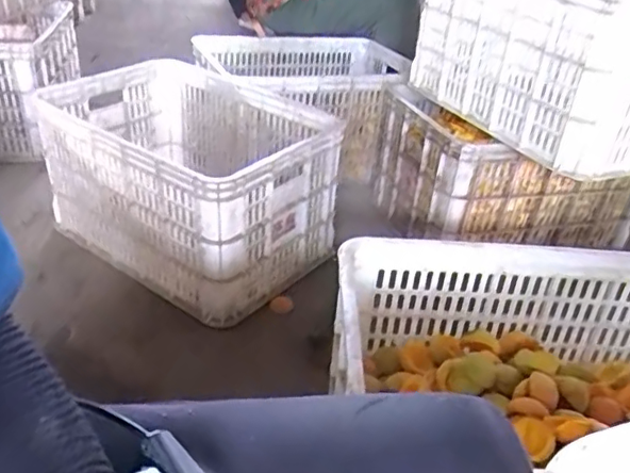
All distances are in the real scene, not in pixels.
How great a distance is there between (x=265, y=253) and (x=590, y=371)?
0.543 metres

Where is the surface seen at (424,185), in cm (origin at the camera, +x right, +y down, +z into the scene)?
(22.2, -10.3, 121.9)

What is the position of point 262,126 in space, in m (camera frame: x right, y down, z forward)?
(-0.107, -0.223, 1.214)

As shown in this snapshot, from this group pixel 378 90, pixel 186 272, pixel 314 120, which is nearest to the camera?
pixel 186 272

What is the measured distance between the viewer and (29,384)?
1.056 feet

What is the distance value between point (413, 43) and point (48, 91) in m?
0.855

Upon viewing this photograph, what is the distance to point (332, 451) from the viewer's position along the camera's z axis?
367mm

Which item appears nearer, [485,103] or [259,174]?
[259,174]

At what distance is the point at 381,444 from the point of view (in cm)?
37.0

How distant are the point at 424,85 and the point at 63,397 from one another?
3.491ft

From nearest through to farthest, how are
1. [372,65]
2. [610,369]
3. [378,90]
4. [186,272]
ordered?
[610,369], [186,272], [378,90], [372,65]

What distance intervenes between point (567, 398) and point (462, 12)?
0.673 meters

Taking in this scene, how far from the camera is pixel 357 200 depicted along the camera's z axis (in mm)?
1625

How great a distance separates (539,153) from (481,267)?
32.9 cm

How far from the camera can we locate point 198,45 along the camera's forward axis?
144.0 cm

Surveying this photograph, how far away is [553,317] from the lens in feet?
2.808

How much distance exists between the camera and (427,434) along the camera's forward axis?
37.2cm

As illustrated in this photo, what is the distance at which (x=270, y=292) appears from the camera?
1124mm

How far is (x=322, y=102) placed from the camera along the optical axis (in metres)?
1.348

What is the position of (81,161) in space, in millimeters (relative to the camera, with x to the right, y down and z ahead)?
(-415, -133, 1065)

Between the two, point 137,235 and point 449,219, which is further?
point 449,219

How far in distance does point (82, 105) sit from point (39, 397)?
0.942 meters

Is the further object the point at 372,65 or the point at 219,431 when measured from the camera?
the point at 372,65
